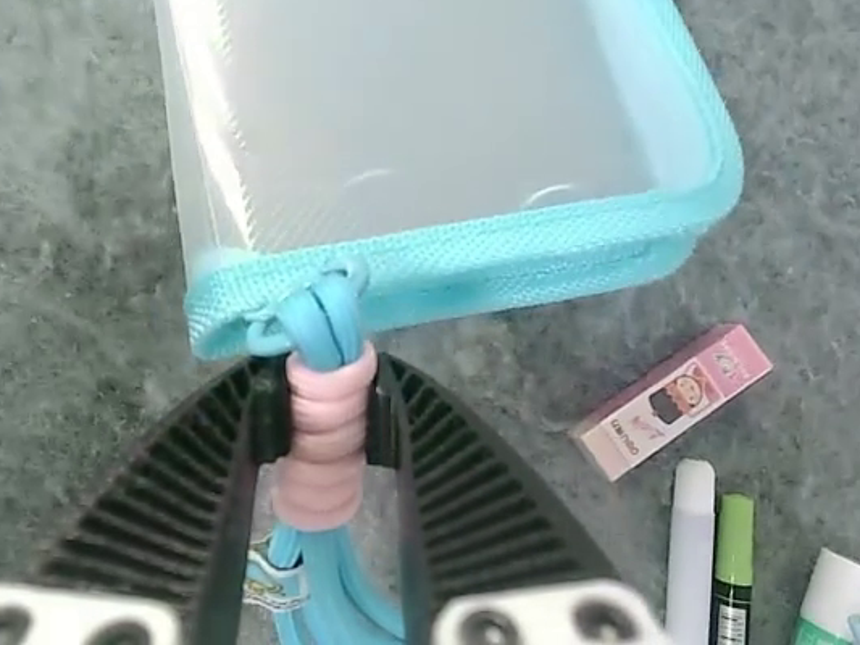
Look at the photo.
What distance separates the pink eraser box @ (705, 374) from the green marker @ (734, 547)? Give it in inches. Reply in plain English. Straight-line distance, the pink eraser box @ (705, 374) to the green marker @ (734, 547): 2.1 in.
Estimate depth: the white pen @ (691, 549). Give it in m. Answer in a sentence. The white pen @ (691, 549) is at a depth of 0.219 m.
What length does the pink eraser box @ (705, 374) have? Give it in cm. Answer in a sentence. The object referred to as the pink eraser box @ (705, 374) is roughly 6.0 cm long.
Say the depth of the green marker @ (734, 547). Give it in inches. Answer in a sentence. The green marker @ (734, 547) is at a depth of 8.7 in.
